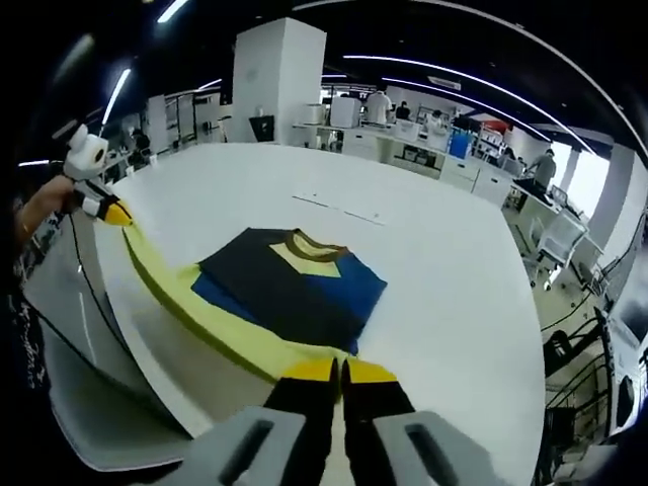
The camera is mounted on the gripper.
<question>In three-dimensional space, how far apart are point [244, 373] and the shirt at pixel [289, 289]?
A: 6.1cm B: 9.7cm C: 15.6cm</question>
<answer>C: 15.6cm</answer>
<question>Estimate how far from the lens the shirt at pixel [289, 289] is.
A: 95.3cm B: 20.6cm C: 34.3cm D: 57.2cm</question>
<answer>C: 34.3cm</answer>
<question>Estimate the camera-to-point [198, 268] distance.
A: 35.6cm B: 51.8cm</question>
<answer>A: 35.6cm</answer>
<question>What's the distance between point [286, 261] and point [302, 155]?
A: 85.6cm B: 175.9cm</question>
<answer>A: 85.6cm</answer>
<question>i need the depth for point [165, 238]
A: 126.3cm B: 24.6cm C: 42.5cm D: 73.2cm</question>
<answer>C: 42.5cm</answer>
